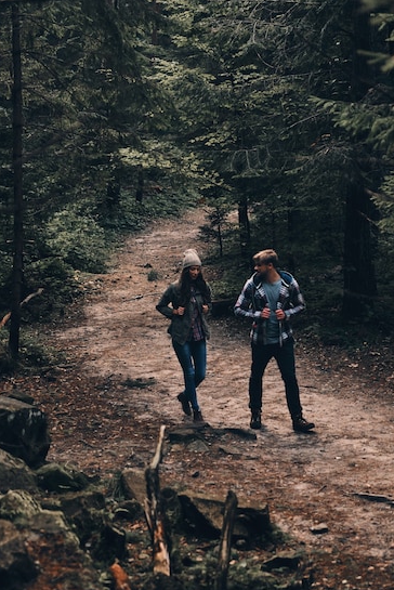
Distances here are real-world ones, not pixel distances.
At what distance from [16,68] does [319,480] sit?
26.7 ft

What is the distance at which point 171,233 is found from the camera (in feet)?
98.0

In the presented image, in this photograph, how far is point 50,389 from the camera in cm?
1214

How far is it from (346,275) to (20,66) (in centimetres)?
754

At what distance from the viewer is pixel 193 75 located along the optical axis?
18.0 meters

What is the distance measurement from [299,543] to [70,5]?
30.6 feet

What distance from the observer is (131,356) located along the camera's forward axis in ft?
47.1

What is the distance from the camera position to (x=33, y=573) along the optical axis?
16.2ft

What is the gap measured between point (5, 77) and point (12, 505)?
904 cm

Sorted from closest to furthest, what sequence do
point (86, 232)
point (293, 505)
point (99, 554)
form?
point (99, 554) < point (293, 505) < point (86, 232)

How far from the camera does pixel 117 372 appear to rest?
13.2m

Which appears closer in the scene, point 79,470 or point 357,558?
point 357,558

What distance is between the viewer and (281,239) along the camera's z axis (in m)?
17.6

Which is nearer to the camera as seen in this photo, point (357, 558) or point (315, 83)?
point (357, 558)

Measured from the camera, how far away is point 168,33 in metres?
14.0

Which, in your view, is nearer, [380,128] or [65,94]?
[380,128]

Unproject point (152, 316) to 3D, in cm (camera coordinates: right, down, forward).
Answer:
(-107, 51, 1777)

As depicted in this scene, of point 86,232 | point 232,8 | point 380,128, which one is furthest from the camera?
point 86,232

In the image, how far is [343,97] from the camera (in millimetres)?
15299

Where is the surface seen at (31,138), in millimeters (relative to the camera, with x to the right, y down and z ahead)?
(-3381, -3215, 15270)

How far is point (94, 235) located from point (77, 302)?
25.9 feet

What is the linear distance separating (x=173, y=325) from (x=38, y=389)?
3157mm

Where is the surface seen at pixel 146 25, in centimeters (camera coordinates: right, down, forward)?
(-87, -468, 1288)
